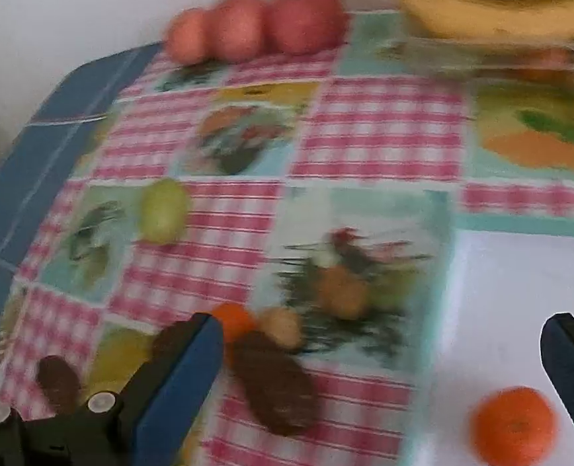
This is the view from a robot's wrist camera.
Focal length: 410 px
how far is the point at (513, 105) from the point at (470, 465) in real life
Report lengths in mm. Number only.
243
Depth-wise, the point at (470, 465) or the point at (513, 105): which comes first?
point at (470, 465)
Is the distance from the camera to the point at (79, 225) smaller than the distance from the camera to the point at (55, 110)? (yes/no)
yes
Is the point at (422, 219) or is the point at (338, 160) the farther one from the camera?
point at (338, 160)
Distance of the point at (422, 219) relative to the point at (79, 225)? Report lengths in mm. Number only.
314
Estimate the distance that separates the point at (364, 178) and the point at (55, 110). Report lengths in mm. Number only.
560
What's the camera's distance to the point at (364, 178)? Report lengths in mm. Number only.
262
